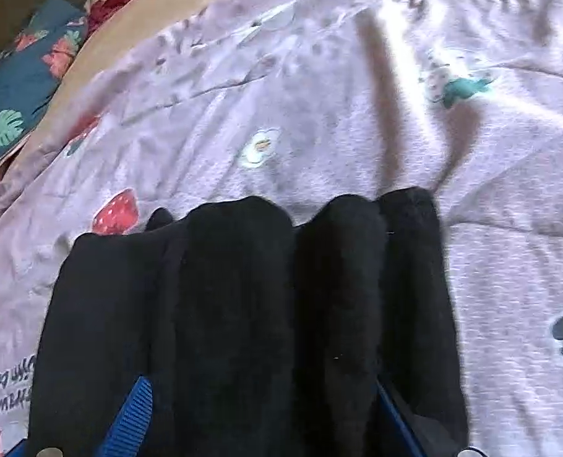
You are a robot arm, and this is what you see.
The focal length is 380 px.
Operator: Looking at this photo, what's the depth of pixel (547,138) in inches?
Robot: 5.8in
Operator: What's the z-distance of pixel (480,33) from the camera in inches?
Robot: 8.5in
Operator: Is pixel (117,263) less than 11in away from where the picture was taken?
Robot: yes
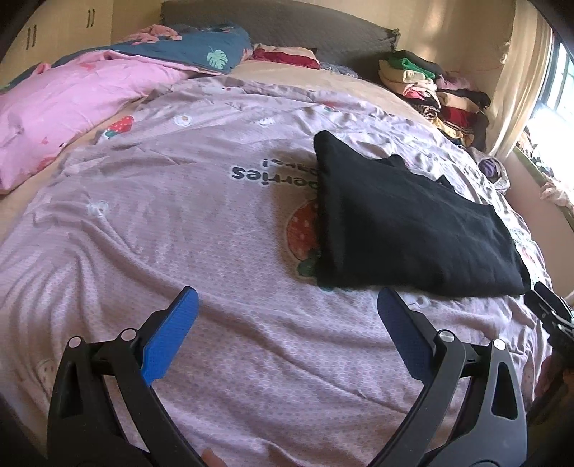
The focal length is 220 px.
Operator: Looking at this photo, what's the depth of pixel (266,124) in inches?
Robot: 14.2in
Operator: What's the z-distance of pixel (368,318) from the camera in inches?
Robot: 6.6in
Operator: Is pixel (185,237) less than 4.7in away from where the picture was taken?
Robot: no
